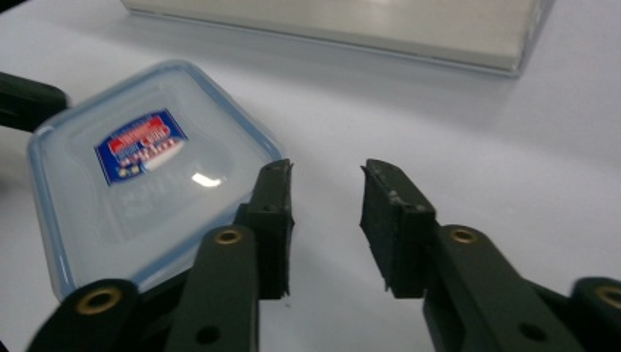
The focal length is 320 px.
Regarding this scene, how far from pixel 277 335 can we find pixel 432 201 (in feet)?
0.308

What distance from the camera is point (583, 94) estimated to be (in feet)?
0.585

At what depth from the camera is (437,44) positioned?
20.9 centimetres

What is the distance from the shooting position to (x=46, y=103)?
17.0 centimetres

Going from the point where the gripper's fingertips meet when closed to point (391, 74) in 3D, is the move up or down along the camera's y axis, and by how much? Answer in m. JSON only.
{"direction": "up", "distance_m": 0.077}

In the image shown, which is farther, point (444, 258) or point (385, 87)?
point (385, 87)

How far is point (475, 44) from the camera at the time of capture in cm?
20.2

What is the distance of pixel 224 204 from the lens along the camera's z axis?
6.68 inches

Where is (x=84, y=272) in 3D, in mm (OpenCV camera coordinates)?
(-107, 46, 150)

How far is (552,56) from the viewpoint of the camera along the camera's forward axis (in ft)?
0.662

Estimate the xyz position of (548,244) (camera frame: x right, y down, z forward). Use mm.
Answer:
(101, 29, 134)

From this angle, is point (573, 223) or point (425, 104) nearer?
point (573, 223)

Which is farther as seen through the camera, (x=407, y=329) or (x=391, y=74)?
(x=391, y=74)

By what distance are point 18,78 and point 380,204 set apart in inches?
7.95

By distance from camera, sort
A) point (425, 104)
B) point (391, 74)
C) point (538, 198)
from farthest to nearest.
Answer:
point (391, 74)
point (425, 104)
point (538, 198)

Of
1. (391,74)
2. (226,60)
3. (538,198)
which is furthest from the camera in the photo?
(226,60)

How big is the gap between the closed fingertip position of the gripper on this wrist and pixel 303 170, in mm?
71

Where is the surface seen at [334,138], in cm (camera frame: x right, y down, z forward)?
(1.5, -2.2, 19.3)

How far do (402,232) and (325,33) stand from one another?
0.212m

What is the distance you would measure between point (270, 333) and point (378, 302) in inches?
1.83

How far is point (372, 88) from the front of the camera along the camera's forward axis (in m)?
0.213

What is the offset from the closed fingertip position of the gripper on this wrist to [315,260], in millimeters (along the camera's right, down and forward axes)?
(-6, 33, 36)

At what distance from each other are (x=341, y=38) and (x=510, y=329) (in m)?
0.234

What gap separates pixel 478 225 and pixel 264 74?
0.182 meters

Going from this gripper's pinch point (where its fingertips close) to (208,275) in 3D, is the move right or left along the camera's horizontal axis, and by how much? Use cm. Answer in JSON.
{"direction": "left", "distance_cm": 2.8}

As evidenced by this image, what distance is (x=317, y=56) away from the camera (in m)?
0.248

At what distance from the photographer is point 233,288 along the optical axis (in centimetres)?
5.6
